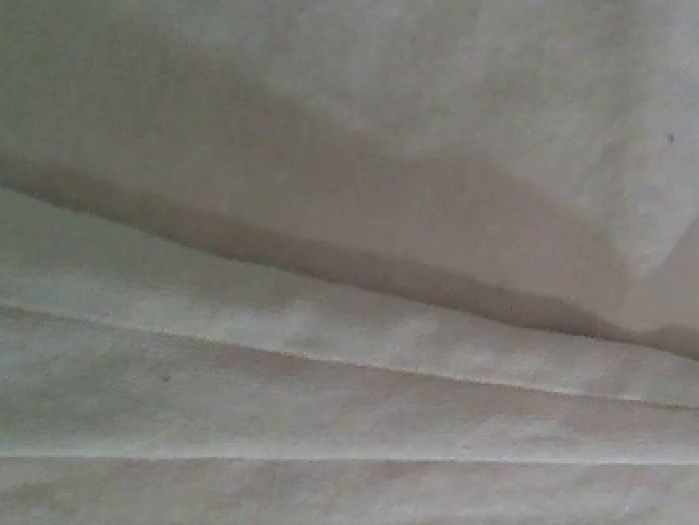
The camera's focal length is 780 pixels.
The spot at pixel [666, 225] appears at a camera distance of 0.160 meters.
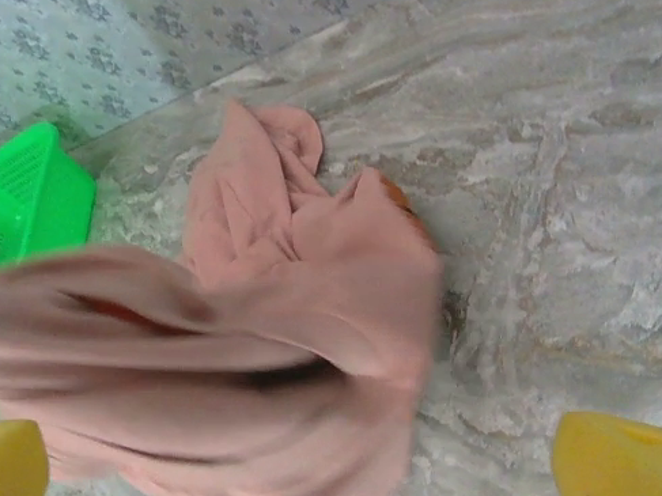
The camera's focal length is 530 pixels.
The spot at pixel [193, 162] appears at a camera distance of 0.620 meters.
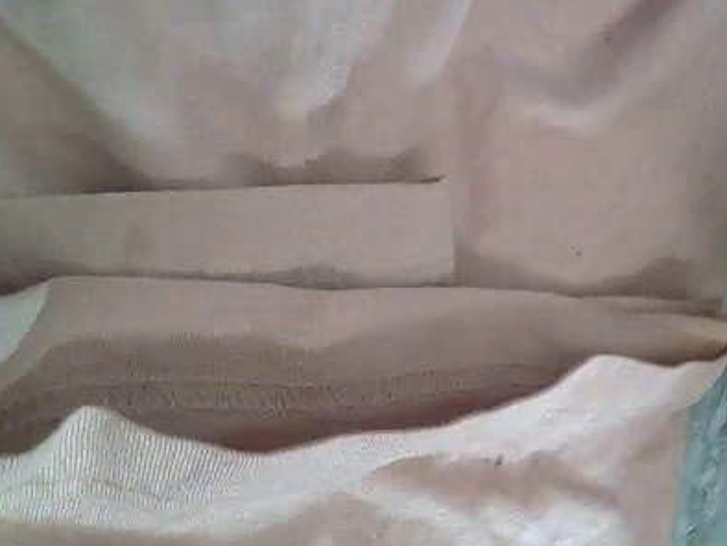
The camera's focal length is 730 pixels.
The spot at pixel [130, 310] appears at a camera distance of 0.160 meters.
